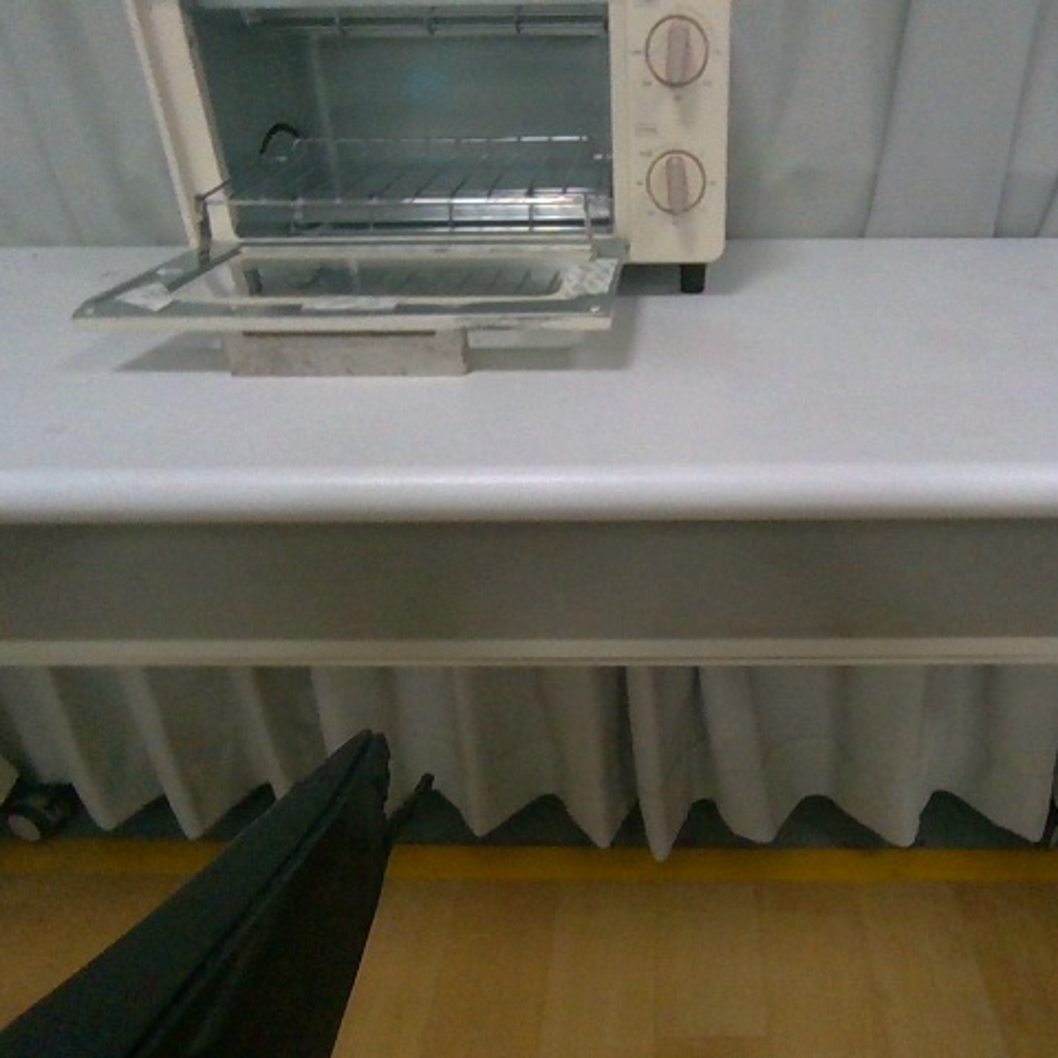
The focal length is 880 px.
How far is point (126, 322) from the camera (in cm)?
49.9
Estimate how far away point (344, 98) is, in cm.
66.3
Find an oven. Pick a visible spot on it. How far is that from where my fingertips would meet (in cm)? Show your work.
Where the fingertips would meet: at (707, 736), depth ≈ 10.0 cm
Oven: at (408, 181), depth ≈ 68.3 cm
Ahead = object depth - fingertip depth = 68.3 - 10.0 = 58.3 cm
Right of the fingertips ≈ -18.8 cm
Down from the fingertips ≈ -30.2 cm
Straight-line distance = √(ahead² + right² + down²) = √(58.3² + (-18.8)² + (-30.2)²) = 68.3 cm
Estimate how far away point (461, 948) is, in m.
0.91
